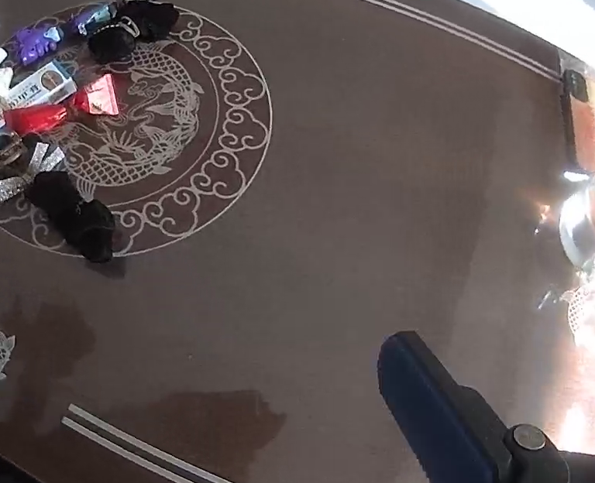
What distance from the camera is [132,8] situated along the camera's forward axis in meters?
0.474

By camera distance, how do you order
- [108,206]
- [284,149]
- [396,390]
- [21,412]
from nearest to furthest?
[396,390] < [21,412] < [108,206] < [284,149]

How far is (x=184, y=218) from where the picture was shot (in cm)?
43.4

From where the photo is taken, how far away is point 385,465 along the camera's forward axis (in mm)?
383

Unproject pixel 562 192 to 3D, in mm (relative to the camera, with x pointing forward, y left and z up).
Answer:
(499, -316, 48)

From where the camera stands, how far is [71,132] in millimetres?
449

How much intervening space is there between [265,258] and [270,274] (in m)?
0.016

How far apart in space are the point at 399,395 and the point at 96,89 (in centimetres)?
43.7

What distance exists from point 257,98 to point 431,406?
44.0 centimetres

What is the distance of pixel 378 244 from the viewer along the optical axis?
1.475 feet

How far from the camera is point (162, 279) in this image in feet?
1.353

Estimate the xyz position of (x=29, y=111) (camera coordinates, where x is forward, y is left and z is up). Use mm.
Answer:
(418, 269, 132)

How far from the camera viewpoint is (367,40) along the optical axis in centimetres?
53.6

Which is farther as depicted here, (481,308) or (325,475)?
(481,308)

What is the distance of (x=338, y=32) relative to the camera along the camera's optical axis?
53.6 cm

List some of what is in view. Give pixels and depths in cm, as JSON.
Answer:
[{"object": "brown table", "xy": [366, 209], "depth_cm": 46.0}]

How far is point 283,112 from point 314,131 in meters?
0.039

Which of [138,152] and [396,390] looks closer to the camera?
[396,390]
